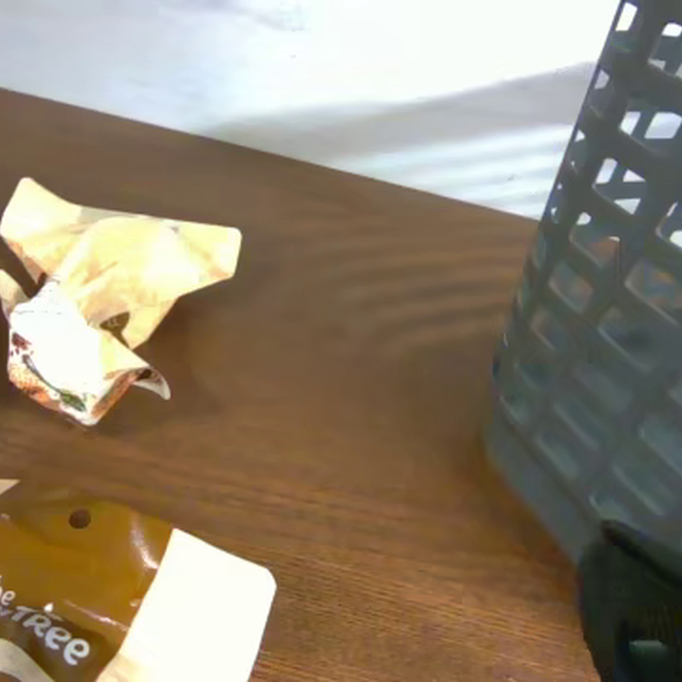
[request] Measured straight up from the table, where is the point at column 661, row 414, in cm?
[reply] Approximately 10.3 cm
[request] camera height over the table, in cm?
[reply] Approximately 24.0 cm
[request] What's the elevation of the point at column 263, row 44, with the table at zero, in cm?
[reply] Approximately 9.4 cm
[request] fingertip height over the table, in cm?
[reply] Approximately 15.4 cm
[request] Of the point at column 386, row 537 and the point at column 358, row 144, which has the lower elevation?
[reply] The point at column 386, row 537
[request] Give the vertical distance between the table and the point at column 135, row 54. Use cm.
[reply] Approximately 6.0 cm
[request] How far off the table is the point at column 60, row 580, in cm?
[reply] Approximately 3.2 cm
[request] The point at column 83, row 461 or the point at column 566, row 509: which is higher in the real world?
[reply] The point at column 566, row 509
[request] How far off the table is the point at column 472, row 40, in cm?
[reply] Approximately 13.8 cm
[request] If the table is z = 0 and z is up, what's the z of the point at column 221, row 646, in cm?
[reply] Approximately 3.9 cm
